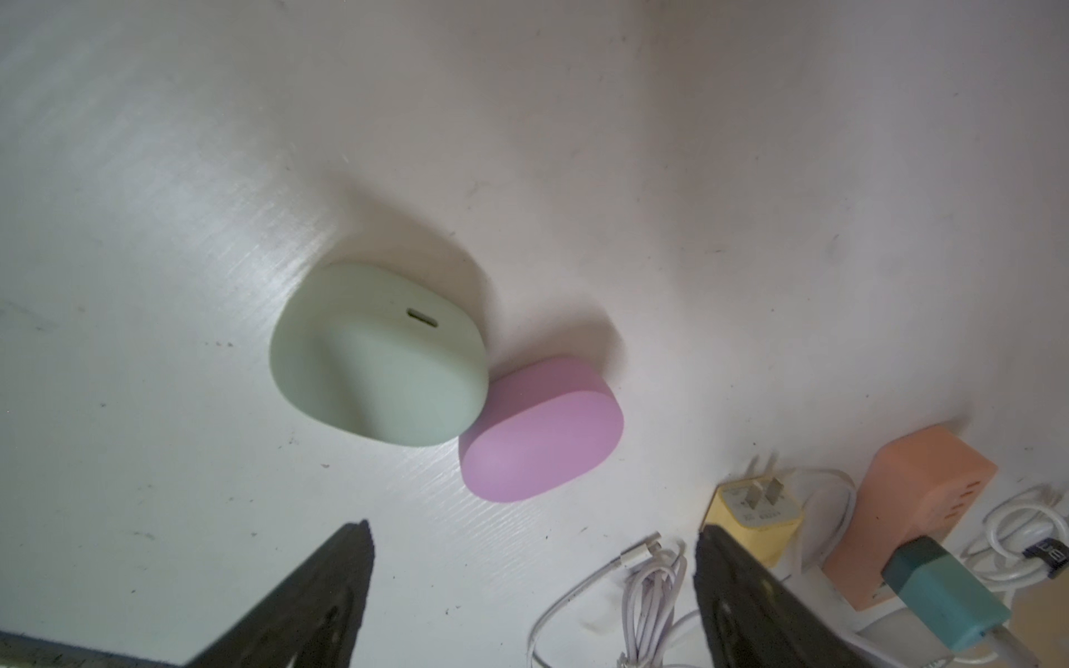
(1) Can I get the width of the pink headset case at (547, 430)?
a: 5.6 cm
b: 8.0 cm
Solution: a
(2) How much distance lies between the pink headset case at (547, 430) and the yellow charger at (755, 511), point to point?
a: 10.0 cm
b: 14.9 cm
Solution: b
